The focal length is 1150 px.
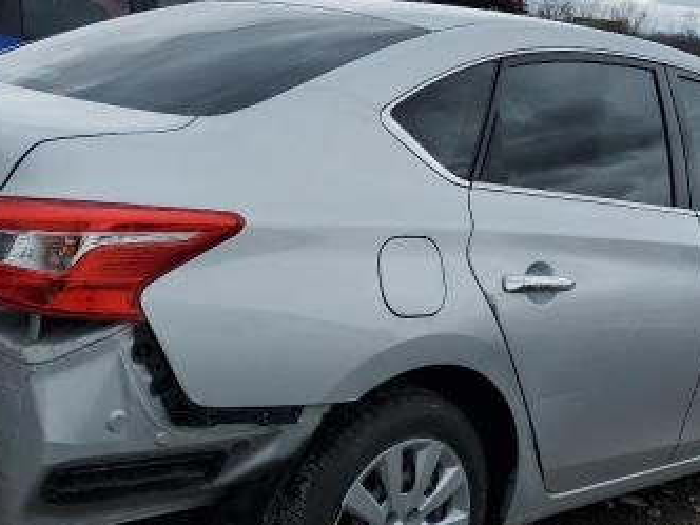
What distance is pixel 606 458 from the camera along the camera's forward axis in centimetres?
336

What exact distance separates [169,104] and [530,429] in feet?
4.13

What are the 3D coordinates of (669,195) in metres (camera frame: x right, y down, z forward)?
(0.99, -0.21, 3.56)

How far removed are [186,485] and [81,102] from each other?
39.2 inches

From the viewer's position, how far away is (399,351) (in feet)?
8.59

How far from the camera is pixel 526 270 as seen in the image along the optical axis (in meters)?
2.95

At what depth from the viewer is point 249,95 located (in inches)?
108

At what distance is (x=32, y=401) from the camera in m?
2.21

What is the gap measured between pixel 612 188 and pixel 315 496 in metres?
1.38

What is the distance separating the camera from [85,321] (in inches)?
88.4

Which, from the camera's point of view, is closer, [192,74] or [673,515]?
[192,74]

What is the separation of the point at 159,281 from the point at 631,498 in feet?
8.52

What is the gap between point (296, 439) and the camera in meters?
2.52

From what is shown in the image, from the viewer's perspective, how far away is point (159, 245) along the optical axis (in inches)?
90.5

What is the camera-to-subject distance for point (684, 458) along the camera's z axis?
3.72 meters

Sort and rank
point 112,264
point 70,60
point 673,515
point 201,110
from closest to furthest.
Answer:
point 112,264 → point 201,110 → point 70,60 → point 673,515

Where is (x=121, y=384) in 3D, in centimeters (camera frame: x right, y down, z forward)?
(-45, 24, 226)

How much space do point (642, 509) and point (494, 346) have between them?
168 cm

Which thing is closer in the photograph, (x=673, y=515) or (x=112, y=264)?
(x=112, y=264)

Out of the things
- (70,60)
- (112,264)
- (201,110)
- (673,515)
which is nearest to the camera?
(112,264)

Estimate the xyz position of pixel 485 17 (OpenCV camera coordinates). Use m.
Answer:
(0.39, -0.70, 3.33)

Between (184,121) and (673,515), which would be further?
(673,515)

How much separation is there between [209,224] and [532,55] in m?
1.29
